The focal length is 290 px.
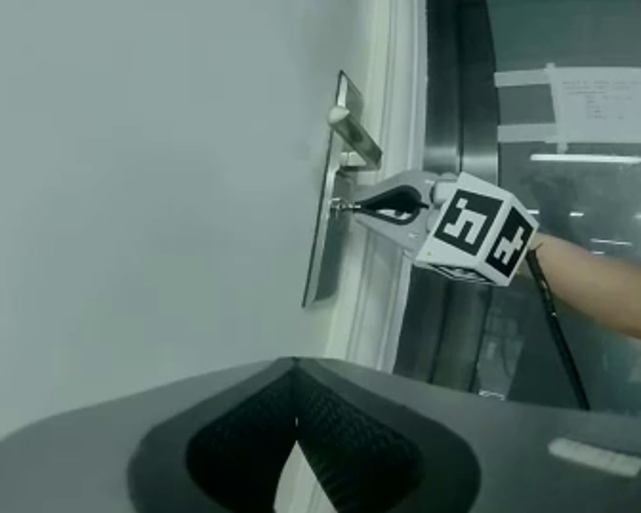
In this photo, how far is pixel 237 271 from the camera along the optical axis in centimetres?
26.5

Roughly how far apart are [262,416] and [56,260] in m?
0.16

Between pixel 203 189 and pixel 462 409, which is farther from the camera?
pixel 203 189

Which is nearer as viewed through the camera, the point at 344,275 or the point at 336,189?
the point at 336,189

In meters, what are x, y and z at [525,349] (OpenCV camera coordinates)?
(0.516, 0.246, 0.646)

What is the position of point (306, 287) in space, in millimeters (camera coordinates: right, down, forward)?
(-18, 39, 363)

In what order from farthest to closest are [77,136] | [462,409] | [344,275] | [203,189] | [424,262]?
[344,275], [424,262], [203,189], [77,136], [462,409]

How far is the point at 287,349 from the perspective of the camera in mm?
348

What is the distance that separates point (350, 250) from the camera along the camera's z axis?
427mm

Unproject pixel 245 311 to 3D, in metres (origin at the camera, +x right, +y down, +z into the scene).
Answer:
(-0.075, 0.056, 0.282)

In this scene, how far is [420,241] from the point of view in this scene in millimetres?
307

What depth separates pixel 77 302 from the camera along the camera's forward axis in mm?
150

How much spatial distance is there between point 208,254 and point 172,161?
84mm

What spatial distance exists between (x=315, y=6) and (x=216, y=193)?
0.29m

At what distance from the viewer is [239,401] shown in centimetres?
8.0

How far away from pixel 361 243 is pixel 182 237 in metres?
0.28

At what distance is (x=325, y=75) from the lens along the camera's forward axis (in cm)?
33.3

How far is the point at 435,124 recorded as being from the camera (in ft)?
2.24

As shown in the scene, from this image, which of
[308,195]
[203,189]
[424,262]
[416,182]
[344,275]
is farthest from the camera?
[344,275]

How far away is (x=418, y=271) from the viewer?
679 mm

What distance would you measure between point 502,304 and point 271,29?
77.0cm

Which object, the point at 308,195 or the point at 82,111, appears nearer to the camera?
the point at 82,111
